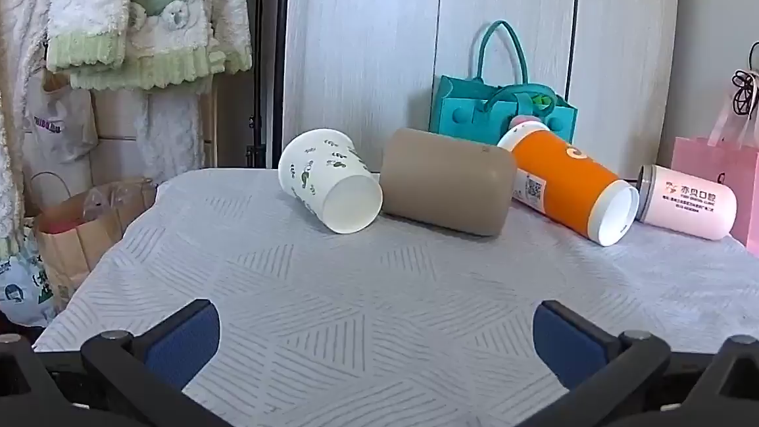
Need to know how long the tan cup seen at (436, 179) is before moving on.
106mm
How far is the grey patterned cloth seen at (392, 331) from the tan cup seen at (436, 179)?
153mm
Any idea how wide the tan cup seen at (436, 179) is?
73mm
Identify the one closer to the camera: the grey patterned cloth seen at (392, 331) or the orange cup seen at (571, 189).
The grey patterned cloth
